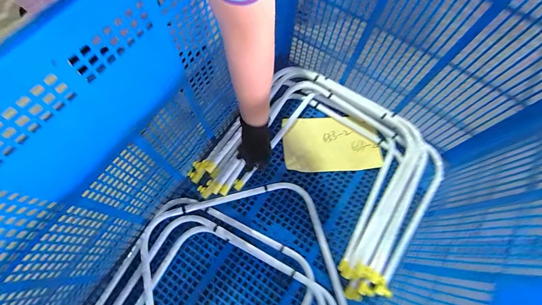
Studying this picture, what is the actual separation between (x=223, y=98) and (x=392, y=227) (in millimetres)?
559

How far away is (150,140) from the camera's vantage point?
21.52 inches

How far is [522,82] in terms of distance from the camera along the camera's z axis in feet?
1.681

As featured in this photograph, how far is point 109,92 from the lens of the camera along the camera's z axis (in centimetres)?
38.9

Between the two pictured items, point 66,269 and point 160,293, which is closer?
point 66,269

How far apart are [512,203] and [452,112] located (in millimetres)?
243

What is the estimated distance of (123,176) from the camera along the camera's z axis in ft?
1.768

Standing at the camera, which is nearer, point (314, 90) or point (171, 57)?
point (171, 57)

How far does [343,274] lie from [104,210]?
0.545 m

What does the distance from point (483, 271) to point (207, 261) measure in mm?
581

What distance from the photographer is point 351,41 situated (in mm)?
675

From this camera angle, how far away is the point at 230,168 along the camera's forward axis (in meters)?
0.716

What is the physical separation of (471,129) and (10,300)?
988mm

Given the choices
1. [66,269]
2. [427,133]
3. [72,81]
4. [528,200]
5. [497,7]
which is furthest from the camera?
[427,133]

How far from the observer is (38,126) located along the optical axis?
323 millimetres

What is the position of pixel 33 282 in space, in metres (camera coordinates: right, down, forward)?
(-0.413, 0.227, 0.473)

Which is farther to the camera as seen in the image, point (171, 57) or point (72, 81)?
point (171, 57)

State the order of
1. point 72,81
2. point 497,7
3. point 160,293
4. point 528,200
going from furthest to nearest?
point 160,293 > point 528,200 > point 497,7 > point 72,81

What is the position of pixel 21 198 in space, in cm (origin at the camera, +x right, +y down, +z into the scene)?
(-33.5, 6.2, 36.5)

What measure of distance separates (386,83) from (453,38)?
0.203 metres

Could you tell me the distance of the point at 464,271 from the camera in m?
0.516

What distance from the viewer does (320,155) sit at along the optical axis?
0.794 metres

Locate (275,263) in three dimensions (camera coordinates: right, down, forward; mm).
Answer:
(10, 270, 660)
